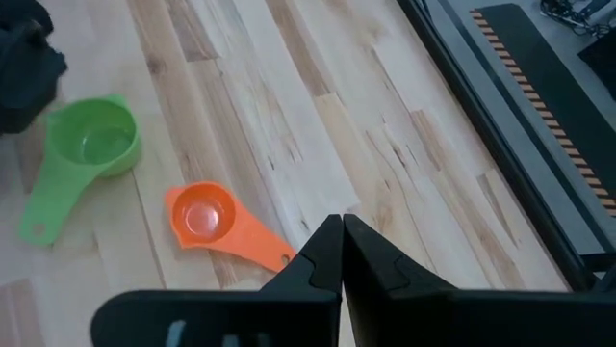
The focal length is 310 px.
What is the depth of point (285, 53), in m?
0.418
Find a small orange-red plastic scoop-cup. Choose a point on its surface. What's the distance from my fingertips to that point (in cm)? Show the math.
Where the fingertips would meet: pixel (342, 228), depth: about 10.9 cm
Small orange-red plastic scoop-cup: pixel (215, 225), depth: about 30.8 cm
Ahead = object depth - fingertip depth = 30.8 - 10.9 = 19.9 cm
Right of the fingertips: about -10.8 cm
Down from the fingertips: about 3.1 cm
Straight-line distance = sqrt(ahead^2 + right^2 + down^2) = sqrt(19.9^2 + (-10.8)^2 + 3.1^2) = 22.9 cm
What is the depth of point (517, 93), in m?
1.878
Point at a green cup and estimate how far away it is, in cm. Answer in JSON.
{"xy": [92, 144], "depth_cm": 31.2}
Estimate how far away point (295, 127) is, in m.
0.380
